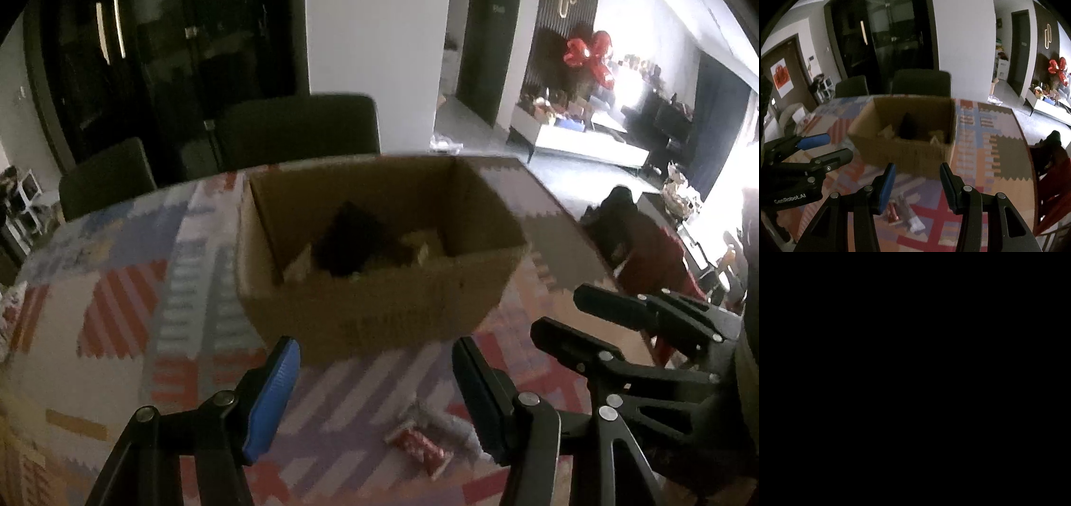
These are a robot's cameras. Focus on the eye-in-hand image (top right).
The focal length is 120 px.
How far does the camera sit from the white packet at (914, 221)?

0.21 m.

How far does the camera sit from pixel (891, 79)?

1.52 m.

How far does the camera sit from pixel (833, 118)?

0.59 m.

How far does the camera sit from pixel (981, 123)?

0.42 m.

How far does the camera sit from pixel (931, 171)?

0.26 m.

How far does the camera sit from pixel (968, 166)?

0.31 m.

